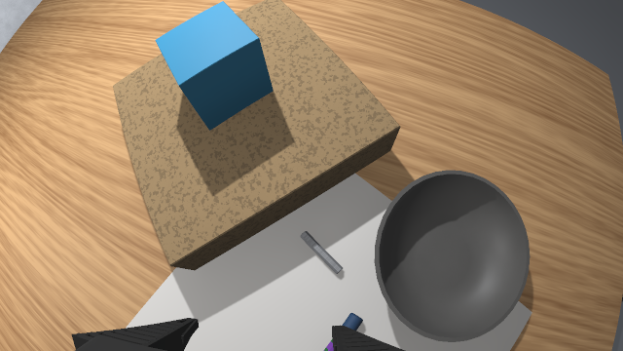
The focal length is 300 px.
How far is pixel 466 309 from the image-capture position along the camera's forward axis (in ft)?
0.617

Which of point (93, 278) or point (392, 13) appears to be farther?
point (392, 13)

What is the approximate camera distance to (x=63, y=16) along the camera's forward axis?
388mm

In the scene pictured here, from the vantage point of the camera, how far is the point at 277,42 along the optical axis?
24.4cm

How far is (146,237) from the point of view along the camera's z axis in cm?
23.3

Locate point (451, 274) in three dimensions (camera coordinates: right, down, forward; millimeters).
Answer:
(106, 75, 205)

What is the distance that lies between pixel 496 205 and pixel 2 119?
0.672 metres

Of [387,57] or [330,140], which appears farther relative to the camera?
[387,57]

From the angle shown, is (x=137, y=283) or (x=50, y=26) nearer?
(x=137, y=283)

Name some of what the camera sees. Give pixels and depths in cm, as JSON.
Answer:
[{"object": "box", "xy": [253, 145], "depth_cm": 20.9}, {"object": "cube", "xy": [216, 63], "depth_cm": 16.8}, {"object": "bowl", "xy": [452, 255], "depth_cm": 21.0}]

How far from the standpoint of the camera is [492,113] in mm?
257

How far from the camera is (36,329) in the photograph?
0.656 ft

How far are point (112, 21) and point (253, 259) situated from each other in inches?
16.26

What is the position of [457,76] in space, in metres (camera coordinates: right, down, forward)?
(0.148, -0.101, 0.274)

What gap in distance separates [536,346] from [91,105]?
521mm

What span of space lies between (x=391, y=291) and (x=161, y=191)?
176 mm

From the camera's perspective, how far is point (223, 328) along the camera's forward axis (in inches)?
8.04

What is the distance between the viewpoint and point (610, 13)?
129.9cm
